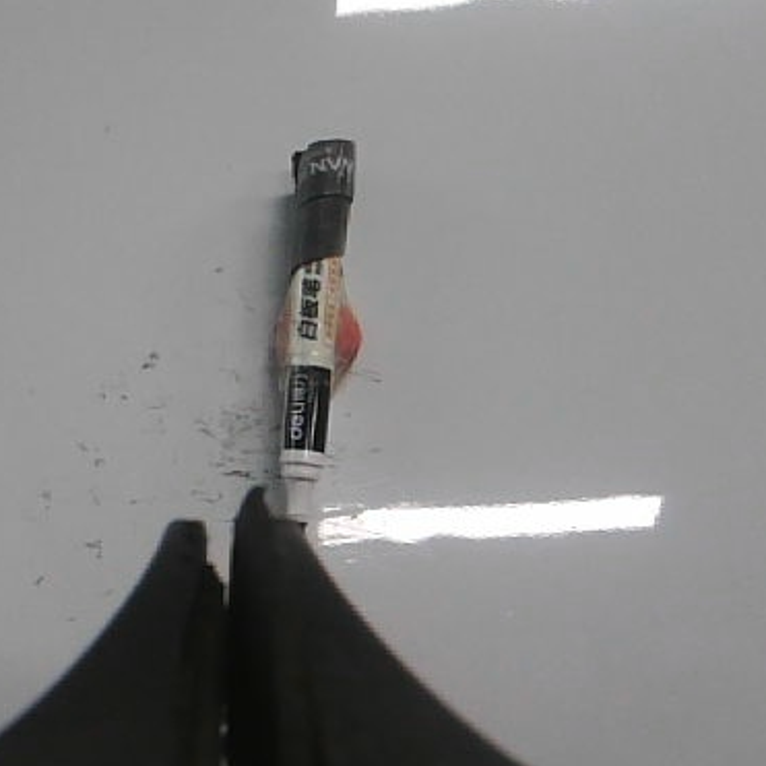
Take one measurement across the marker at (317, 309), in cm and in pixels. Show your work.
True size ≈ 11.5 cm
Opposite edges: (317, 141), (317, 477)
Size in the image = 477 - 141 = 336 px
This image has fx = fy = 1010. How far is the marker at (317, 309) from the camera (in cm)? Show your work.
Distance = focal length * true size / size in the image = 1010 * 11.5 / 336 = 34.6 cm
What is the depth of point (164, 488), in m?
0.348
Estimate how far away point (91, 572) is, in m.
0.342
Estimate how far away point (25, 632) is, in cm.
33.9
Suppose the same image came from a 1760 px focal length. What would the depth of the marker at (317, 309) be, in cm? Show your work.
Distance = focal length * true size / size in the image = 1760 * 11.5 / 336 = 60.2 cm
